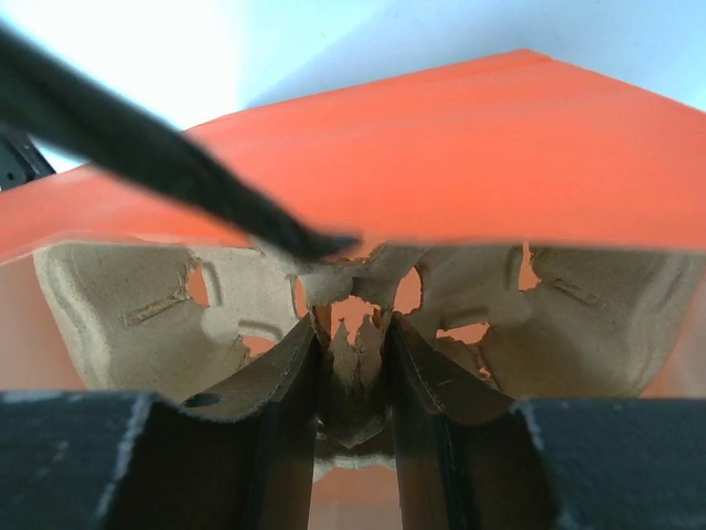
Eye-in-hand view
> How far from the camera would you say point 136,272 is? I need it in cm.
Looks like 15.1 cm.
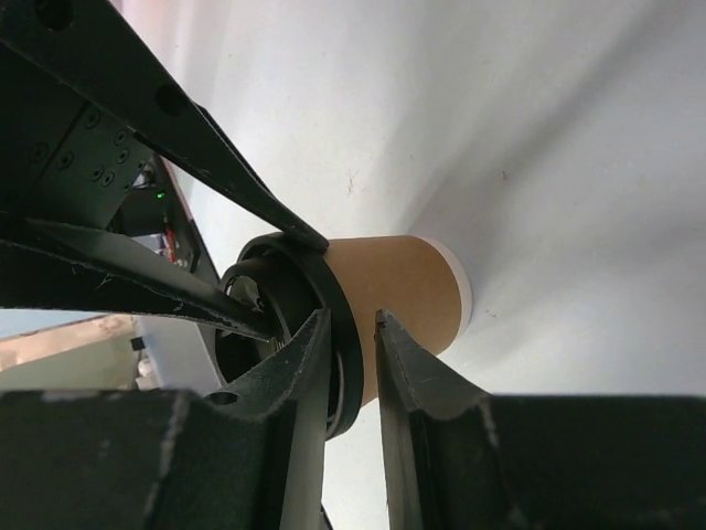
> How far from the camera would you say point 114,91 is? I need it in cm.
Looks like 10.5 cm.
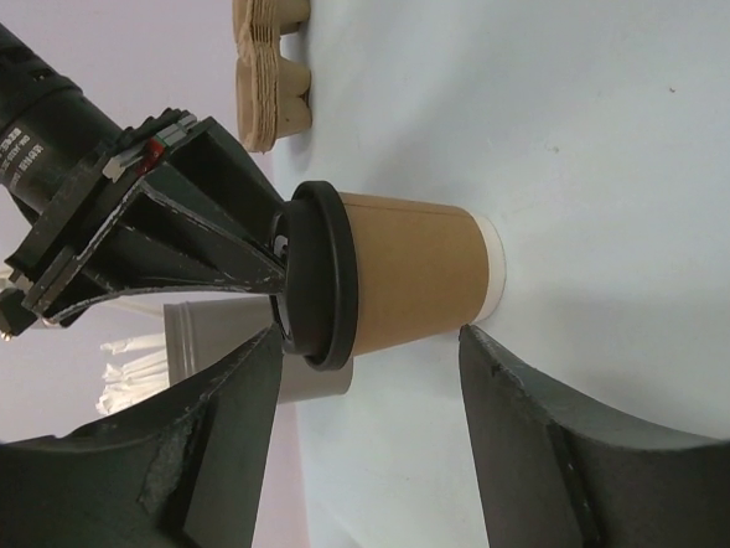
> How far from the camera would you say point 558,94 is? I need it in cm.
Looks like 19.8 cm.
